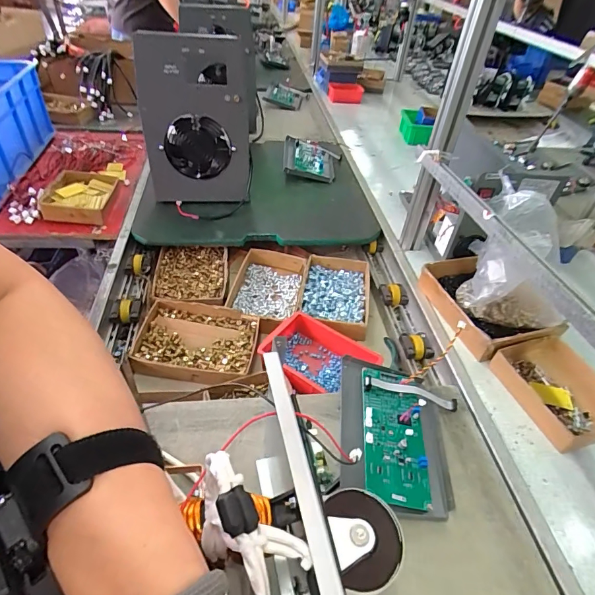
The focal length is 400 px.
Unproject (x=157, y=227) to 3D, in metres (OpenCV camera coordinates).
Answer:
(-0.331, -0.166, 0.936)

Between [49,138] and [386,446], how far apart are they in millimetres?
1300

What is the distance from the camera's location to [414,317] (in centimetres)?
85.2

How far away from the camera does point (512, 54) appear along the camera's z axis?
210.0cm

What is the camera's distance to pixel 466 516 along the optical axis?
20.24 inches

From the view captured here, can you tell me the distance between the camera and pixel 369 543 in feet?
1.089

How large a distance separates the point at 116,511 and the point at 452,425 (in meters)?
0.552

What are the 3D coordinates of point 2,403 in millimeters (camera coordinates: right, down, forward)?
(-153, 55, 206)

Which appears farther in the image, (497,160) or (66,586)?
(497,160)

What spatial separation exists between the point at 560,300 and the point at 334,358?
0.423 m

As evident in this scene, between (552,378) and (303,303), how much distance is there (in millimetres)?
483

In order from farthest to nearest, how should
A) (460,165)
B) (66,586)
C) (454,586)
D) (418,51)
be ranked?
(418,51) > (460,165) > (454,586) > (66,586)

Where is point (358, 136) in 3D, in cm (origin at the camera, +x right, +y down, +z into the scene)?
(22.5, -59.2, 146.2)

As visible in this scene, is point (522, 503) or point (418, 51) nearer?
point (522, 503)

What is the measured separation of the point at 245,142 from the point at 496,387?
0.741 meters

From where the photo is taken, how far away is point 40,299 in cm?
23.7

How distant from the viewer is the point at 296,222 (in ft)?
3.687

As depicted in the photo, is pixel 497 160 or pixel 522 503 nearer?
pixel 522 503

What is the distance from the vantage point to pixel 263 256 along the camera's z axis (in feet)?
3.173

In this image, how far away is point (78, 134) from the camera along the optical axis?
129.9cm

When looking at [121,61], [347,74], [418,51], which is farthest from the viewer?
[418,51]

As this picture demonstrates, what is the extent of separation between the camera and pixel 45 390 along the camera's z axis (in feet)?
0.685

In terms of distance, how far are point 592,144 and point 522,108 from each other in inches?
27.82
